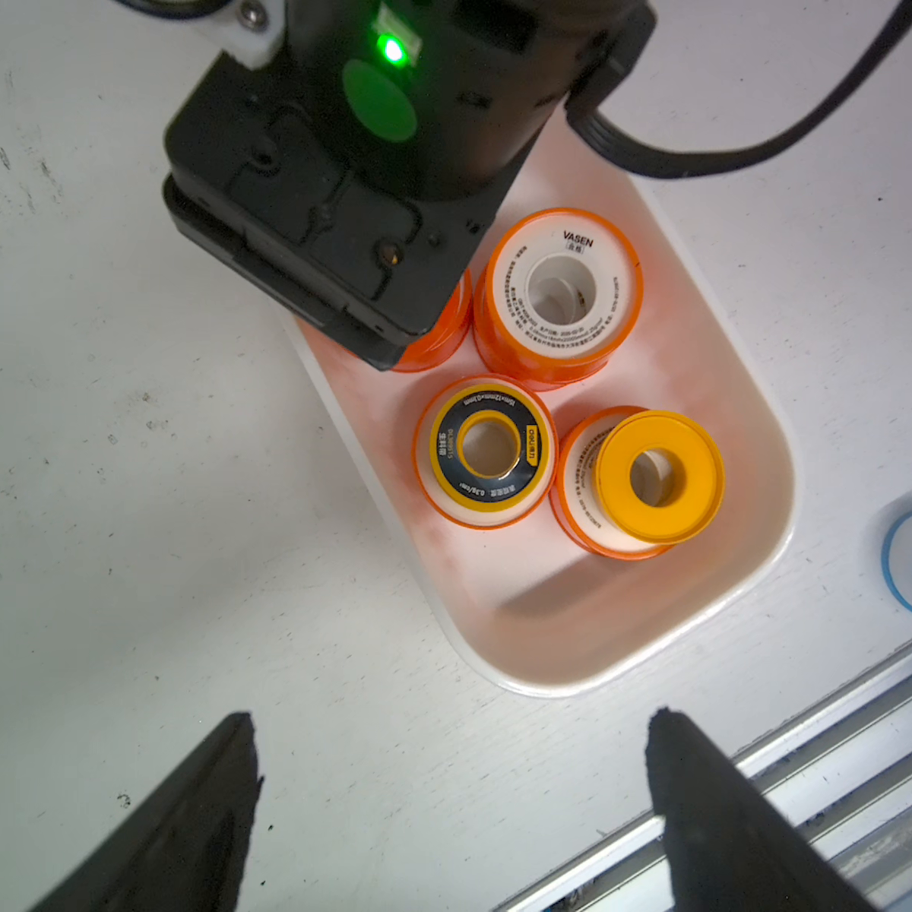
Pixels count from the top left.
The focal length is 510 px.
[request] need width of the yellow spool near <657, 438>
[reply] Approximately 56 mm.
[request] distance camera the orange spool near <562, 286>
[reply] Approximately 246 mm.
[request] how wide is the orange spool near <562, 286>, more than 90 mm? (Y/N)
[reply] N.
